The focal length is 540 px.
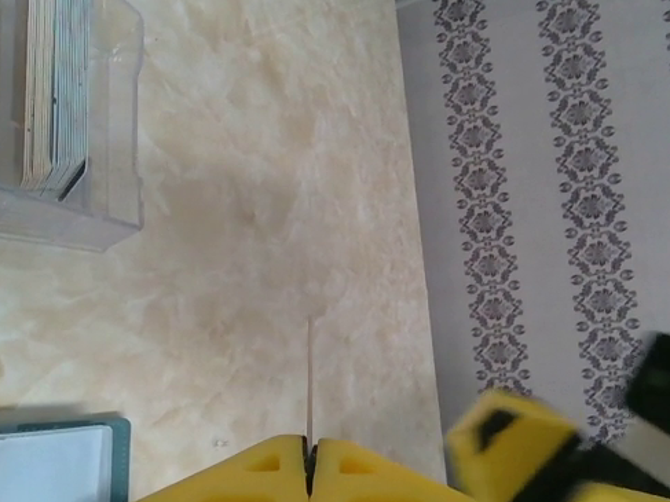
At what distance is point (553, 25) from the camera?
0.72 meters

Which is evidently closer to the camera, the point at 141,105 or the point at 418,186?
the point at 141,105

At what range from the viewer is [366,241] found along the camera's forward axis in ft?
1.85

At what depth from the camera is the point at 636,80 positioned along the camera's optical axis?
26.61 inches

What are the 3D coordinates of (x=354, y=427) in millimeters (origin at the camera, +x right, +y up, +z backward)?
(17, -159, -486)

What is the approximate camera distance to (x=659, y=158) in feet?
2.17

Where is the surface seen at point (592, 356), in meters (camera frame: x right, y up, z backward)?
(0.322, -0.133, -0.689)

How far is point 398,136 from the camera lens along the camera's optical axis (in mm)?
691

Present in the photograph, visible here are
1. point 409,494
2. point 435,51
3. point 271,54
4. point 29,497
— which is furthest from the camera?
point 435,51

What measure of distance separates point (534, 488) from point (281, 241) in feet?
0.81

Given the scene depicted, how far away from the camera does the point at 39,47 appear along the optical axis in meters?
0.17

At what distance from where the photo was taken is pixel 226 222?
360mm

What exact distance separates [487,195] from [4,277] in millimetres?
641

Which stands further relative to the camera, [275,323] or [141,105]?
[275,323]

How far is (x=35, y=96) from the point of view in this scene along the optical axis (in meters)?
0.17

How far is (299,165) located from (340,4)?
229mm

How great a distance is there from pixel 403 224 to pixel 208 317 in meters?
0.39

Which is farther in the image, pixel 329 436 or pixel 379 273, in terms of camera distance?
pixel 379 273

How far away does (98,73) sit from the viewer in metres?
0.28

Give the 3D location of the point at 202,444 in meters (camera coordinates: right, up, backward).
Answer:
(-0.078, -0.115, -0.312)

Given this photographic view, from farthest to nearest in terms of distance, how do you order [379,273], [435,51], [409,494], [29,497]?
1. [435,51]
2. [379,273]
3. [29,497]
4. [409,494]

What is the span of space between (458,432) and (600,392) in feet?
1.82

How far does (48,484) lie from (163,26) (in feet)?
0.85
